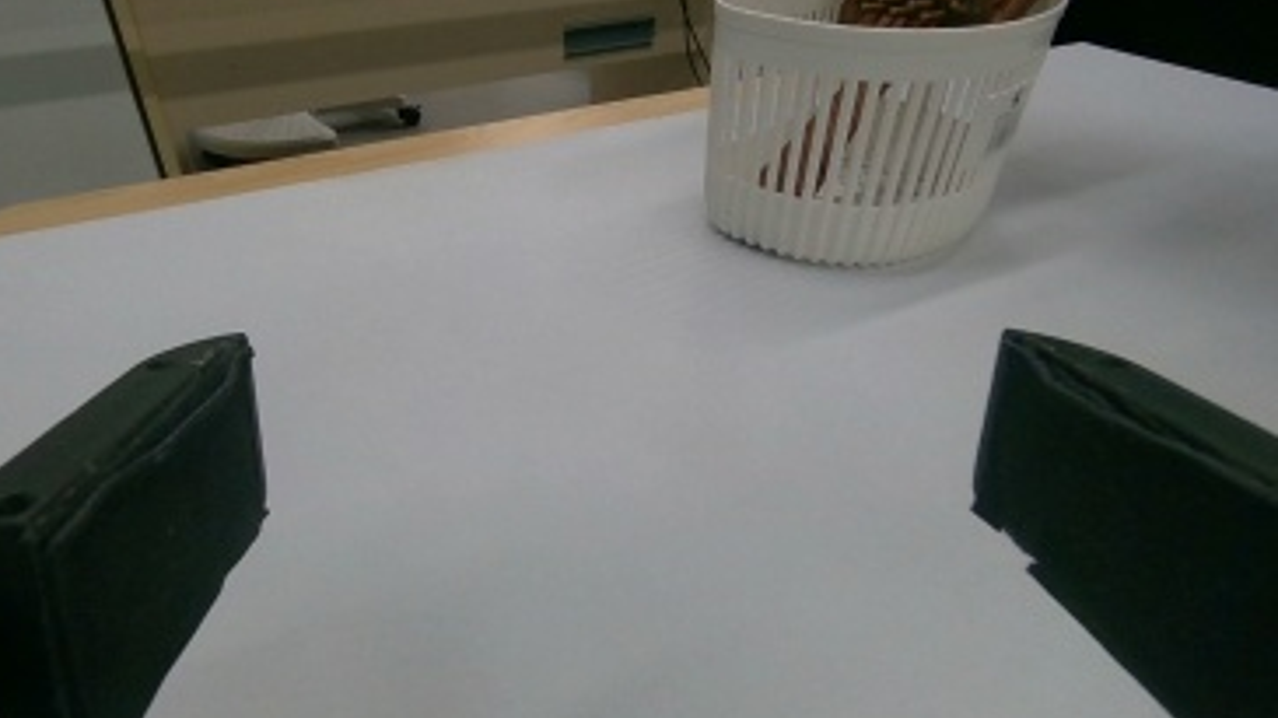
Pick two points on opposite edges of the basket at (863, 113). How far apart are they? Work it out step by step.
True size: about 12.2 cm
Opposite edges: (715, 57), (1003, 146)
Size in the image = sqrt((1003 - 715)^2 + (146 - 57)^2) = 301 px
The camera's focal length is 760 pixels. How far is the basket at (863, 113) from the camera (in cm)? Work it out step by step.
Distance = focal length * true size / size in the image = 760 * 12.2 / 301 = 30.8 cm
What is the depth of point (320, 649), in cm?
18.5
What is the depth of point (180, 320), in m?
0.31
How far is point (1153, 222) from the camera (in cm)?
35.5
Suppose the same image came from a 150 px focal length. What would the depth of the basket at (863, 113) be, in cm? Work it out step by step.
Distance = focal length * true size / size in the image = 150 * 12.2 / 301 = 6.1 cm
